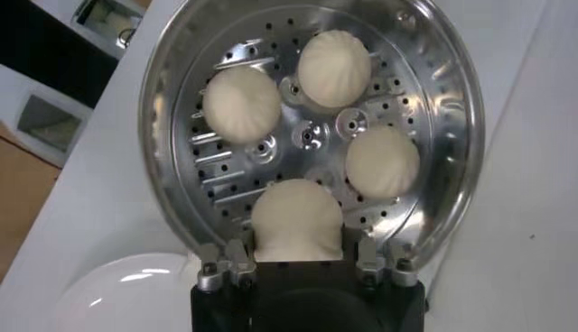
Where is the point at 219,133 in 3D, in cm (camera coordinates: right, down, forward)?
(-6.8, -3.7, 28.6)

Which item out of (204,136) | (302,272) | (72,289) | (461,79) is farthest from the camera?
(72,289)

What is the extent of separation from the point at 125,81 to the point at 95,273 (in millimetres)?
281

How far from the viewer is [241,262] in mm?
154

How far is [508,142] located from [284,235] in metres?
0.49

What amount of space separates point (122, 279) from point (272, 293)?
379mm

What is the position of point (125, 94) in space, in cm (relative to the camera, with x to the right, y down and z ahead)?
(-25.1, -11.6, 44.7)

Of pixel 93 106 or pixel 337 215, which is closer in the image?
pixel 337 215

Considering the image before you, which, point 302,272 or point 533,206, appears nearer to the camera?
point 302,272

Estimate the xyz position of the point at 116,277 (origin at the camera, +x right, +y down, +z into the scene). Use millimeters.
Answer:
(-248, 150, 417)

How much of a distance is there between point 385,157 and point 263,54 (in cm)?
16.9

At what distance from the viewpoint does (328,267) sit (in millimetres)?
156

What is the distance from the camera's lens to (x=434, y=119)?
321 millimetres

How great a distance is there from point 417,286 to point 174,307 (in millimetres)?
400

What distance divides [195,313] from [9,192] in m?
1.37

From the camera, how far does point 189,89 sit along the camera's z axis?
1.005 feet

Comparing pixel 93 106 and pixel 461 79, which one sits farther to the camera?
pixel 93 106

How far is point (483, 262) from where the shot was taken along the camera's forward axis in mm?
486

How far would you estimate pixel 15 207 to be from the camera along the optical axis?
107.7 cm

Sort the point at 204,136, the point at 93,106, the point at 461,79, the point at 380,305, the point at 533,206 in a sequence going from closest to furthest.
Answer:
1. the point at 380,305
2. the point at 461,79
3. the point at 204,136
4. the point at 533,206
5. the point at 93,106

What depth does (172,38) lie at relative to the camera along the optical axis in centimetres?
24.7

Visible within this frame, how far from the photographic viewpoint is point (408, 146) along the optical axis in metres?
0.29

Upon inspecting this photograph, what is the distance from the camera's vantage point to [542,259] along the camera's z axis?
0.50 m
